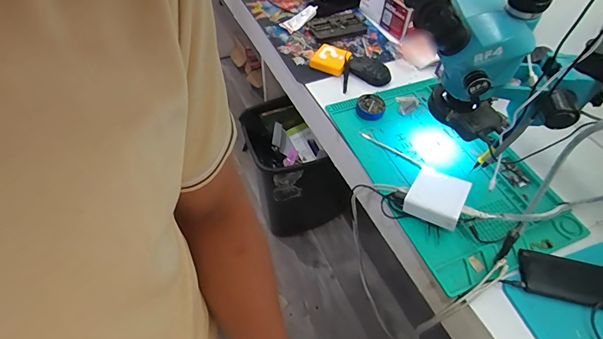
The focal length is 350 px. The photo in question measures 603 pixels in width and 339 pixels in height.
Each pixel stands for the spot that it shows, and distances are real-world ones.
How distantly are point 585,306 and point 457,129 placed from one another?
309mm

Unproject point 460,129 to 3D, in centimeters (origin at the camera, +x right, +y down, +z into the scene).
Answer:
(25.5, -6.5, 56.1)

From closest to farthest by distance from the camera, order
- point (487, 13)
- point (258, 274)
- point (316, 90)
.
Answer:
point (258, 274) < point (487, 13) < point (316, 90)

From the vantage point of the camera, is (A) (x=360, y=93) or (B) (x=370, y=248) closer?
(A) (x=360, y=93)

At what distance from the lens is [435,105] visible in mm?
578

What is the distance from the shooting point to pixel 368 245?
4.346ft

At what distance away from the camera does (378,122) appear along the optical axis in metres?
0.720

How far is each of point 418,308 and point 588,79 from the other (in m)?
0.937

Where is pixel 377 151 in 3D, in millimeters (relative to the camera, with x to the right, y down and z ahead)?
(147, -35, 680)

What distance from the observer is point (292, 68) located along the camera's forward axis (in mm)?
821

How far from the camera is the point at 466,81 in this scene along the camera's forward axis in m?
0.467

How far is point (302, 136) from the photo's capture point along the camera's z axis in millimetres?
1197

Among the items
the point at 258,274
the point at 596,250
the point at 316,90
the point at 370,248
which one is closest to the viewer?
the point at 258,274

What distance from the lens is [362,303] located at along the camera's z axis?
123.8 cm

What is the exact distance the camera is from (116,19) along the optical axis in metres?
0.159

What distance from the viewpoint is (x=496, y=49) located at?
0.422 meters

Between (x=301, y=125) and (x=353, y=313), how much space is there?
0.683 meters

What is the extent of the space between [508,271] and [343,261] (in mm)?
860

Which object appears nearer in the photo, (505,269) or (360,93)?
(505,269)

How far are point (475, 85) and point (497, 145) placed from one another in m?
0.153

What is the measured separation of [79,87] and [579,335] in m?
0.637

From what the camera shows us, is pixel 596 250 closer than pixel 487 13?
No

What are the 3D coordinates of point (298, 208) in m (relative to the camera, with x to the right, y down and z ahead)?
(-0.012, 0.172, 1.563)
